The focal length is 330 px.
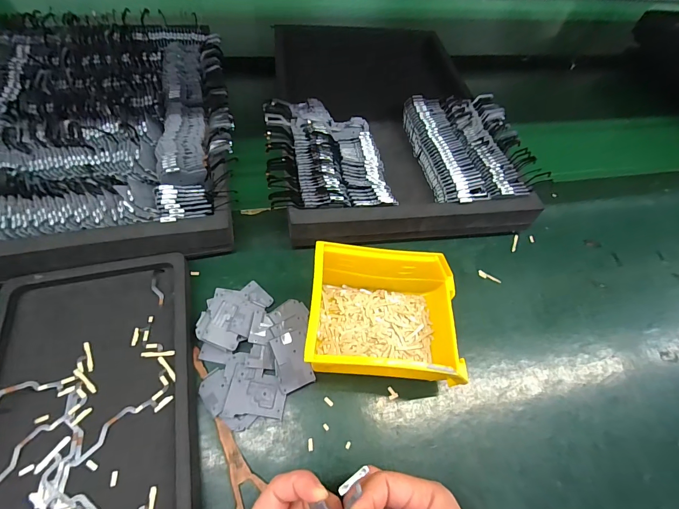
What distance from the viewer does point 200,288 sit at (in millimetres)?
333

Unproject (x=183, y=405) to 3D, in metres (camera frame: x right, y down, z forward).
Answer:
(-0.123, 0.119, 0.260)

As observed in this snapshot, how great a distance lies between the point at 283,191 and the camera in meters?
0.339

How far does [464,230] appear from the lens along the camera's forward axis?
1.245ft

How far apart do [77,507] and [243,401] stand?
4.90 inches

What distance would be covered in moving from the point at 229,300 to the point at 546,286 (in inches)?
13.62

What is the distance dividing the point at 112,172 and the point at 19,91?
0.623 ft

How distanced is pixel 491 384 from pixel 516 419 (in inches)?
1.37

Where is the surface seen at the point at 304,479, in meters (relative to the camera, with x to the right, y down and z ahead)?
(-0.022, 0.139, 0.204)

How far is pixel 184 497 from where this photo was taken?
23.2cm

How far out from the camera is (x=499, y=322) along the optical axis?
352 mm

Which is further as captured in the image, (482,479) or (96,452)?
(482,479)

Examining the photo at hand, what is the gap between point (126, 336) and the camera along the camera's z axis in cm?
28.9

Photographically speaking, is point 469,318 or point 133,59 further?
point 133,59

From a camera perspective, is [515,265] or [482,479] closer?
[482,479]

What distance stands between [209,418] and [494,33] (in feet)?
4.209

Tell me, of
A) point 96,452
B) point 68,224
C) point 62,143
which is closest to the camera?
point 96,452

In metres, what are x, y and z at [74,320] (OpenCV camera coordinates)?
(-0.235, 0.058, 0.293)

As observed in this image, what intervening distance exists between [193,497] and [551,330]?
1.182 ft

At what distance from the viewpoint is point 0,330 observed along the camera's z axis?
28.1cm

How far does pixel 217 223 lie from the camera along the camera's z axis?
1.051ft

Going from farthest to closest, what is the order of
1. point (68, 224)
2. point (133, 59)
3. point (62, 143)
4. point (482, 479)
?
1. point (133, 59)
2. point (62, 143)
3. point (68, 224)
4. point (482, 479)

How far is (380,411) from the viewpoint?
295 mm
